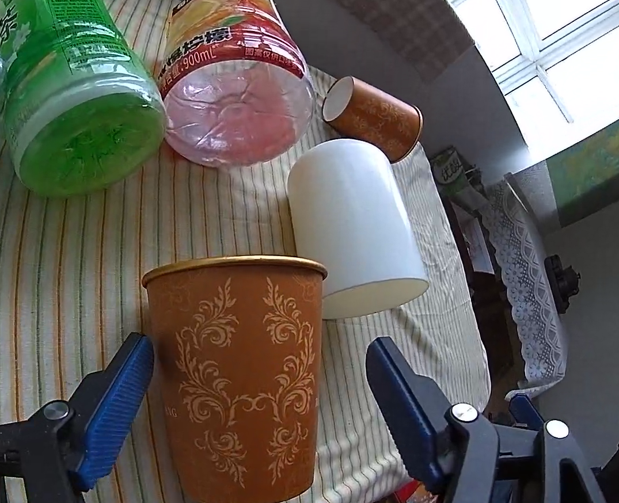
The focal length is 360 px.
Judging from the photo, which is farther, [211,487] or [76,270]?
[76,270]

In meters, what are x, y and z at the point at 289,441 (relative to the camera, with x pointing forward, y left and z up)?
(0.104, 0.005, -0.062)

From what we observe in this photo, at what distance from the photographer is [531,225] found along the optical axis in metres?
1.20

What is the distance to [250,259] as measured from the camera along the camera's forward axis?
0.342 ft

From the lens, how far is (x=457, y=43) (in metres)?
0.49

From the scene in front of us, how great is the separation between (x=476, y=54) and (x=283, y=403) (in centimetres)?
66.5

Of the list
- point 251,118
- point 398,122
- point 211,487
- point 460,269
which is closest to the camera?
point 211,487

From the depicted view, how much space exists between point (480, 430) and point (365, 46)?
53.7cm

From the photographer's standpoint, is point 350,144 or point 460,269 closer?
point 350,144

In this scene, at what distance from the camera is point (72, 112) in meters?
0.09

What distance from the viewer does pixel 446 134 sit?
30.05 inches

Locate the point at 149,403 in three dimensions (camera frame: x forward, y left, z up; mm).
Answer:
(125, 63, -63)

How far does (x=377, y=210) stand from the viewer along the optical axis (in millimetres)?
186

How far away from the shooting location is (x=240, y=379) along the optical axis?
10.0cm

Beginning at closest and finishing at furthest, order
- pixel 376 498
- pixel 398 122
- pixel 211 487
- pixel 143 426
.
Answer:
pixel 211 487 → pixel 143 426 → pixel 376 498 → pixel 398 122

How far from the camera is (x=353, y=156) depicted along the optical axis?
0.657ft

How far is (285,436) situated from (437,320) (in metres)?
0.28

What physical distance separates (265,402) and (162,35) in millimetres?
253

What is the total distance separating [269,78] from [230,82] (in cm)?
1.8

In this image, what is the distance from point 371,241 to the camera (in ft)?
0.58

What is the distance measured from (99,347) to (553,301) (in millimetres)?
1371

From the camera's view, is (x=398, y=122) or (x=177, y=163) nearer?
(x=177, y=163)

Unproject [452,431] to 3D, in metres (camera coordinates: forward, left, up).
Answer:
(0.072, -0.036, -0.042)
